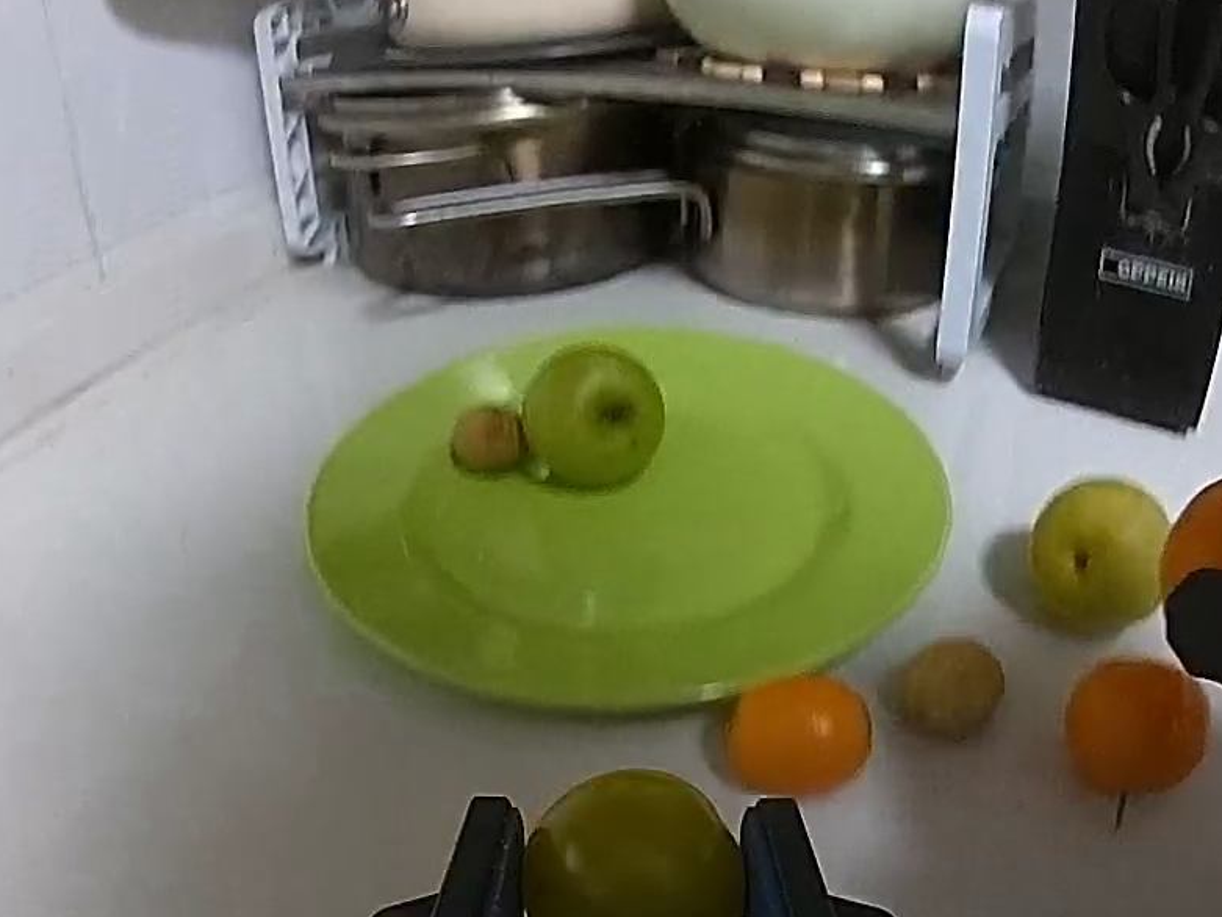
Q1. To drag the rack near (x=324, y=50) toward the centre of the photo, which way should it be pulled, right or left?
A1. Right

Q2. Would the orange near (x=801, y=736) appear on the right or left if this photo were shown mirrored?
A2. Left

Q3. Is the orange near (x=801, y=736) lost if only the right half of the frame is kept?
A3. No

